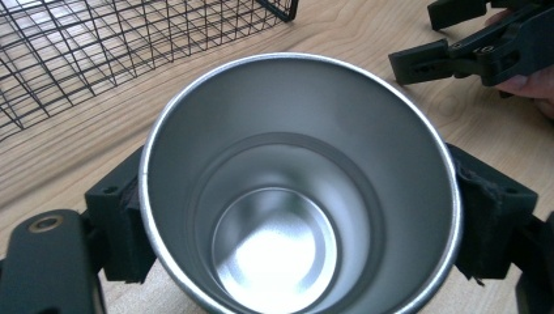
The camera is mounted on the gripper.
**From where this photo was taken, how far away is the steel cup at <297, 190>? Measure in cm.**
11.8

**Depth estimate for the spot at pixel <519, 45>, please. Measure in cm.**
14.8

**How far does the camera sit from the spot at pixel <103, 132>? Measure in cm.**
16.5

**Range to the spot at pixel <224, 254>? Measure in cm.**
10.6

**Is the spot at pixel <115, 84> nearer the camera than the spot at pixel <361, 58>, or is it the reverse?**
spot at pixel <115, 84>

